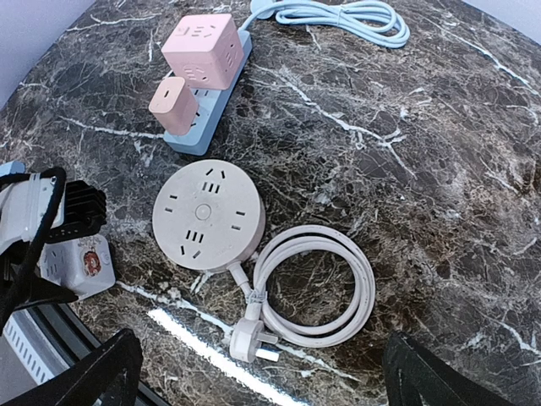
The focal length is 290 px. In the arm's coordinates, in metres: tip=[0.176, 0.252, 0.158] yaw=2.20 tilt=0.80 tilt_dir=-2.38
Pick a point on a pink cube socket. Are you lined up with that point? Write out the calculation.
Pink cube socket: pixel (201, 49)
Going straight down, the gripper lands at: (286, 324)
Offset right in the image ≈ -0.065 m
Offset up in the image ≈ 0.229 m
Image right, in the arm's axes = (cos(yaw), sin(yaw)) = (cos(2.20), sin(2.20)) = (-0.589, 0.808)
Image up, in the arm's axes = (-sin(yaw), cos(yaw)) = (-0.808, -0.589)
Move = offset right × image right + offset up × image up = -0.065 × (-0.589, 0.808) + 0.229 × (-0.808, -0.589) = (-0.147, -0.187) m
New position = tip + move = (0.176, 0.252) + (-0.147, -0.187) = (0.029, 0.065) m
Distance to move = √((-0.147)² + (-0.187)²) = 0.238 m
Lined up (within 0.02 m)? 0.238 ≥ 0.02, so no
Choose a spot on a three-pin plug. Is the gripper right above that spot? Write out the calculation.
Three-pin plug: pixel (251, 342)
Going straight down, the gripper lands at: (286, 324)
Offset right in the image ≈ -0.026 m
Offset up in the image ≈ -0.013 m
Image right, in the arm's axes = (cos(yaw), sin(yaw)) = (cos(2.20), sin(2.20)) = (-0.589, 0.808)
Image up, in the arm's axes = (-sin(yaw), cos(yaw)) = (-0.808, -0.589)
Move = offset right × image right + offset up × image up = -0.026 × (-0.589, 0.808) + (-0.013) × (-0.808, -0.589) = (0.026, -0.013) m
New position = tip + move = (0.176, 0.252) + (0.026, -0.013) = (0.202, 0.239) m
Distance to move = √(0.026² + (-0.013)²) = 0.029 m
Lined up (within 0.02 m)? 0.029 ≥ 0.02, so no
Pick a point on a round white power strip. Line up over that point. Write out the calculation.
Round white power strip: pixel (209, 214)
Going straight down, the gripper lands at: (286, 324)
Offset right in the image ≈ -0.063 m
Offset up in the image ≈ 0.092 m
Image right, in the arm's axes = (cos(yaw), sin(yaw)) = (cos(2.20), sin(2.20)) = (-0.589, 0.808)
Image up, in the arm's axes = (-sin(yaw), cos(yaw)) = (-0.808, -0.589)
Move = offset right × image right + offset up × image up = -0.063 × (-0.589, 0.808) + 0.092 × (-0.808, -0.589) = (-0.037, -0.105) m
New position = tip + move = (0.176, 0.252) + (-0.037, -0.105) = (0.139, 0.147) m
Distance to move = √((-0.037)² + (-0.105)²) = 0.111 m
Already lined up (within 0.02 m)? 0.111 ≥ 0.02, so no
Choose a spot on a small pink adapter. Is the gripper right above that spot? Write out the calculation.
Small pink adapter: pixel (173, 106)
Going straight down, the gripper lands at: (286, 324)
Offset right in the image ≈ -0.092 m
Offset up in the image ≈ 0.181 m
Image right, in the arm's axes = (cos(yaw), sin(yaw)) = (cos(2.20), sin(2.20)) = (-0.589, 0.808)
Image up, in the arm's axes = (-sin(yaw), cos(yaw)) = (-0.808, -0.589)
Move = offset right × image right + offset up × image up = -0.092 × (-0.589, 0.808) + 0.181 × (-0.808, -0.589) = (-0.092, -0.181) m
New position = tip + move = (0.176, 0.252) + (-0.092, -0.181) = (0.084, 0.071) m
Distance to move = √((-0.092)² + (-0.181)²) = 0.203 m
Lined up (within 0.02 m)? 0.203 ≥ 0.02, so no
